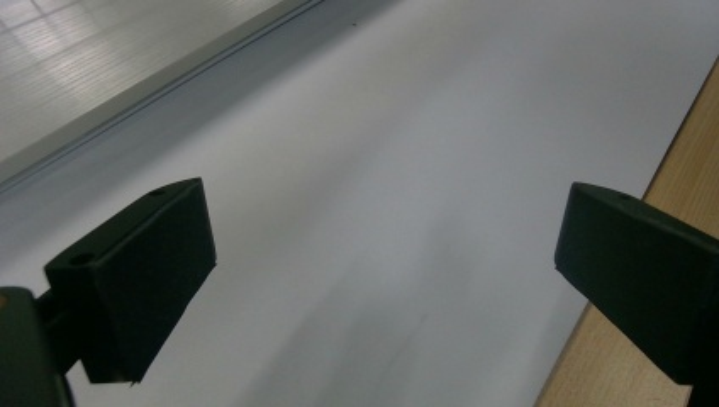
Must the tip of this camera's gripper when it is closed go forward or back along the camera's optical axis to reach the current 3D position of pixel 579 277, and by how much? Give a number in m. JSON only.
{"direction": "back", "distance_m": 0.032}

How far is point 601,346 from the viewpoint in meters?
0.139

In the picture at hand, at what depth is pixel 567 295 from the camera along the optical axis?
143mm

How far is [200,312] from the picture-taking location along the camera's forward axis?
0.467 feet

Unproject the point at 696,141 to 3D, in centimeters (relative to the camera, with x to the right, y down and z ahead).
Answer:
(17.5, -3.2, 19.1)

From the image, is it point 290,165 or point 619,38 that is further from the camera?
point 619,38

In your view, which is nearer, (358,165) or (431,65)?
(358,165)

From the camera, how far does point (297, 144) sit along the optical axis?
19.3 centimetres

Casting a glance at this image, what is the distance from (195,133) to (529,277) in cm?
18.0

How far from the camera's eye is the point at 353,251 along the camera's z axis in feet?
0.513

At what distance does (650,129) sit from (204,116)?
243mm

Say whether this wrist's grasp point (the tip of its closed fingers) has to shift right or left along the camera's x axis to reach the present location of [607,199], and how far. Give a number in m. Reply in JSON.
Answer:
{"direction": "right", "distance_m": 0.039}

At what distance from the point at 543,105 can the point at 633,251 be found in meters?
0.164

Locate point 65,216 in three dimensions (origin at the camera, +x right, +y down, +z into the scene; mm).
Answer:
(-137, 6, 170)

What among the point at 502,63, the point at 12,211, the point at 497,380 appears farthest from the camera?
the point at 502,63

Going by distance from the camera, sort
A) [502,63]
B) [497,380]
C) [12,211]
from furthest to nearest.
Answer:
[502,63]
[12,211]
[497,380]

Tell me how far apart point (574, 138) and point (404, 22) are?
0.139 m

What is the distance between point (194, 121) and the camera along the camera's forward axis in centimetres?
20.5

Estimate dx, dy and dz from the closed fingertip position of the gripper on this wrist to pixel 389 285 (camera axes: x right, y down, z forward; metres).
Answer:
(0.002, 0.031, 0.036)

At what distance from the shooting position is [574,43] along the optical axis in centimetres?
24.0

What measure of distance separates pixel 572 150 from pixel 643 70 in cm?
9.3

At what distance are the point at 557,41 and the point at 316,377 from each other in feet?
0.819

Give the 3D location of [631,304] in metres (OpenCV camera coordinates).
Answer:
(0.050, 0.019, 0.067)

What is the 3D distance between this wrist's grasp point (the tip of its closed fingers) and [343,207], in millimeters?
60

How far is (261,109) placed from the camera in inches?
8.25

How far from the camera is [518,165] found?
182mm
